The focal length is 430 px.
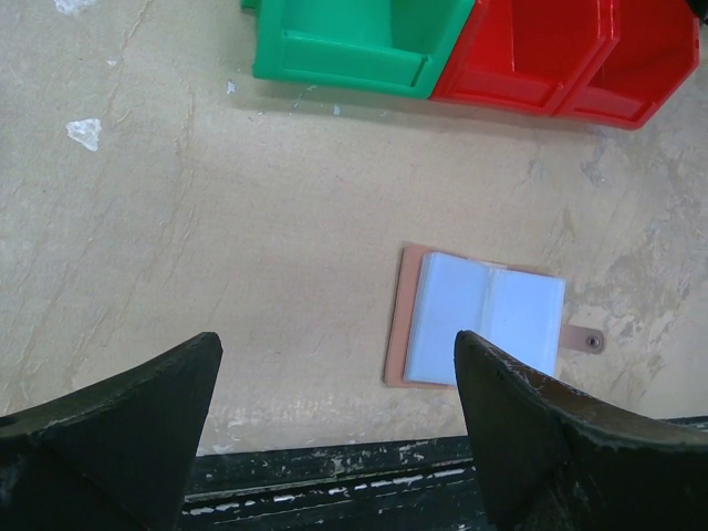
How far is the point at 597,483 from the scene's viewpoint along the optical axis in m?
0.062

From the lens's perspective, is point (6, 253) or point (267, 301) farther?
point (267, 301)

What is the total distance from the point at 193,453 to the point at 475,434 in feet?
0.263

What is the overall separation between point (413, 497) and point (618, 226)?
0.330m

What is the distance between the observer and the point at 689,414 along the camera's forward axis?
49.6 centimetres

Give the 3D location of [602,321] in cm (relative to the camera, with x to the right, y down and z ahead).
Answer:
(24.1, 5.2, 42.3)

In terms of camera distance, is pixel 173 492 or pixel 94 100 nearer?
pixel 173 492

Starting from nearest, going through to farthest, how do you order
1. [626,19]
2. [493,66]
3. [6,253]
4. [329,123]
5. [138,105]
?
1. [6,253]
2. [138,105]
3. [329,123]
4. [493,66]
5. [626,19]

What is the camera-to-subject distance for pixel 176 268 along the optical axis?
0.250m

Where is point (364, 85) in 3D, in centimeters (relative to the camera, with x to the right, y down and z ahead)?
(0.3, -11.7, 27.3)

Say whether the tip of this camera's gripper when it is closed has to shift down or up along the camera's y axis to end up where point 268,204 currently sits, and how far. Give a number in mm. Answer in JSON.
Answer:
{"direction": "up", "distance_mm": 66}

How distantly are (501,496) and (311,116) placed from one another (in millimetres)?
251

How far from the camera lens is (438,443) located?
33.8 cm

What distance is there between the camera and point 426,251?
32.6cm

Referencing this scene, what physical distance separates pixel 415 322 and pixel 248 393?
12.7 cm

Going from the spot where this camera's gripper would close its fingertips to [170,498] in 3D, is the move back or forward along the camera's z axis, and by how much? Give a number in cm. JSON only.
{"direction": "back", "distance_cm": 4.1}

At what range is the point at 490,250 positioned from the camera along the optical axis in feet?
1.172

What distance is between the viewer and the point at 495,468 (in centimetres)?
10.6

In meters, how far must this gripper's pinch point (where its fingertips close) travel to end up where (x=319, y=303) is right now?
0.143

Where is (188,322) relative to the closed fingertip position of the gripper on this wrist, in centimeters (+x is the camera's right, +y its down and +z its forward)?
(-9.3, 0.7, 10.6)

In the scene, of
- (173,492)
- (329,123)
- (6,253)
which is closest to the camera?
(173,492)

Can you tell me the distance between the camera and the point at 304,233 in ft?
0.935

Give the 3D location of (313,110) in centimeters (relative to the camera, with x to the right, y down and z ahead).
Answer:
(-3.1, -10.6, 28.7)

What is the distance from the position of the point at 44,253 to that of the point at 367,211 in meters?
0.193

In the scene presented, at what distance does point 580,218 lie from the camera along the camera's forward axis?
40.8 cm

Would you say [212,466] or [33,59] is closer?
[33,59]

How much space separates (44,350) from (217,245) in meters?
0.104
